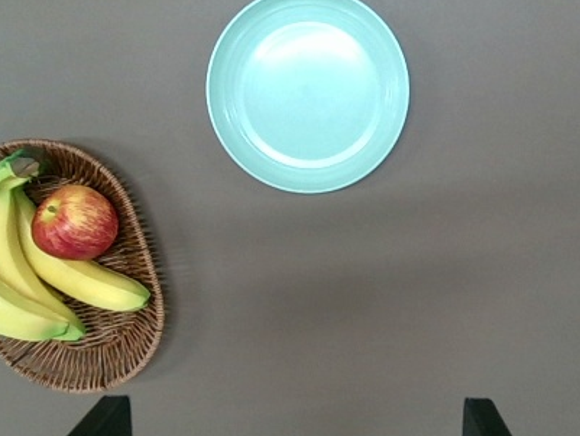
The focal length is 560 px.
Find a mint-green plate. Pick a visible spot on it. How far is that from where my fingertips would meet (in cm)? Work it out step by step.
Where the fingertips would meet: pixel (299, 409), depth ≈ 16.4 cm
Mint-green plate: pixel (308, 86), depth ≈ 56.3 cm
Forward = object depth - fingertip depth = 56.3 - 16.4 = 39.9 cm
Right of the fingertips ≈ -1.5 cm
Down from the fingertips ≈ -17.4 cm
Straight-line distance = sqrt(forward^2 + right^2 + down^2) = sqrt(39.9^2 + (-1.5)^2 + (-17.4)^2) = 43.6 cm
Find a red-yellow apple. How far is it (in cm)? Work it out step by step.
Position in the image: (74, 226)
Edges: (47, 252), (103, 196)
Size in pixels = sqrt((103 - 47)^2 + (252 - 196)^2) = 79 px
Actual size ≈ 7.5 cm
Distance = focal length * actual size / size in pixels = 560 * 7.5 / 79 = 53.2 cm
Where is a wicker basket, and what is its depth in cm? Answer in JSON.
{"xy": [119, 344], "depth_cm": 62.0}
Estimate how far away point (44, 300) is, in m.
0.56
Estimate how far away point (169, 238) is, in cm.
60.3
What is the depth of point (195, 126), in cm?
57.9
